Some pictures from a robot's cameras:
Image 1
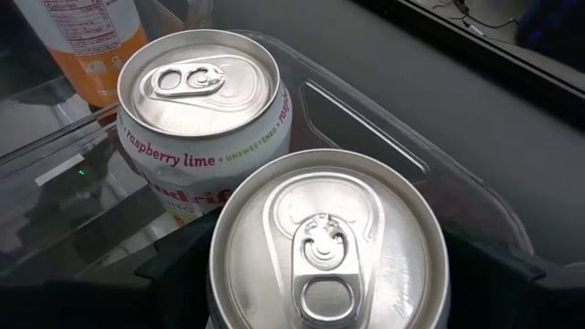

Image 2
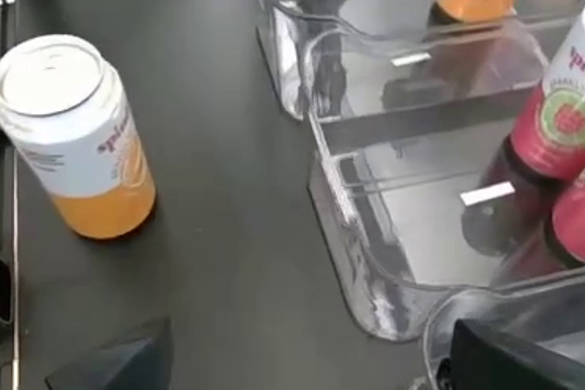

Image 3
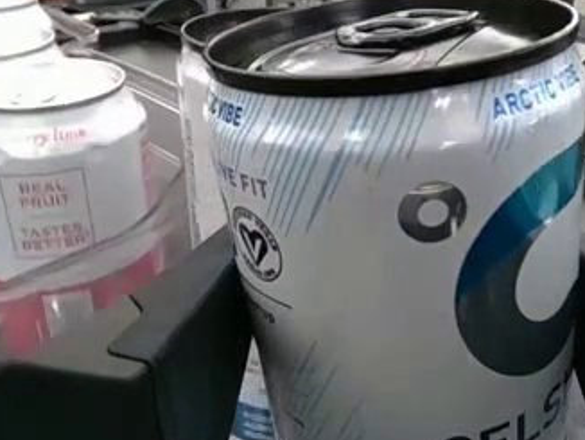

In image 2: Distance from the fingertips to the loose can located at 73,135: 19.7 centimeters.
